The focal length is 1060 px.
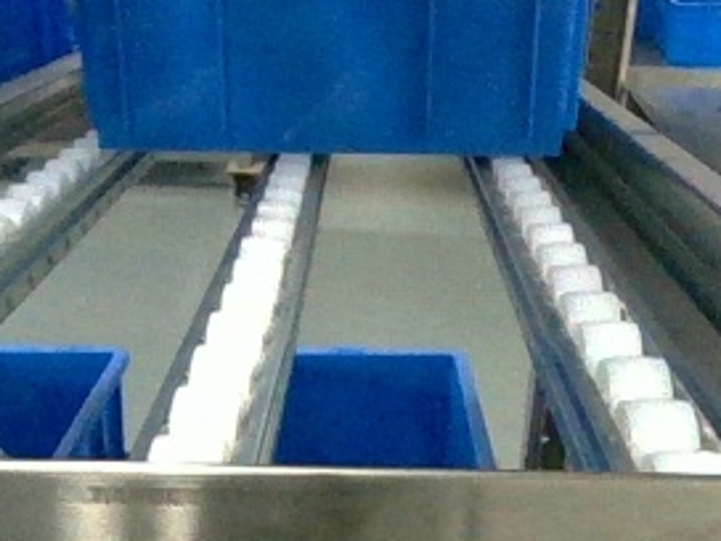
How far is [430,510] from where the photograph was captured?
240 mm

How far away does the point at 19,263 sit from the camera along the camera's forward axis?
1.798 feet

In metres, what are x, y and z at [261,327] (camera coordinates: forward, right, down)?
(0.415, -0.039, 0.023)

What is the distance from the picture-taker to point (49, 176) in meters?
0.646

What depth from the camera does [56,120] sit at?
89.0 cm

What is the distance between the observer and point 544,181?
677mm

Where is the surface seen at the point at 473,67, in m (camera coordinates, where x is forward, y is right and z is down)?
(0.689, 0.071, -0.127)

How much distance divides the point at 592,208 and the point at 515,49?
0.363ft

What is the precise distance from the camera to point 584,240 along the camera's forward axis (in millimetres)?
538

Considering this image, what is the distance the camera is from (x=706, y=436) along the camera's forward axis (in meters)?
0.319

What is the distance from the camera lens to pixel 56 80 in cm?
91.8

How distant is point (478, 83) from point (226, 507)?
0.495 meters

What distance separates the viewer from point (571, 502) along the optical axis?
23.9cm

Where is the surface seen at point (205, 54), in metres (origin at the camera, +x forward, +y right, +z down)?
(0.692, -0.099, -0.136)

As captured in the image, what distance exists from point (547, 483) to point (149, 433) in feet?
0.462
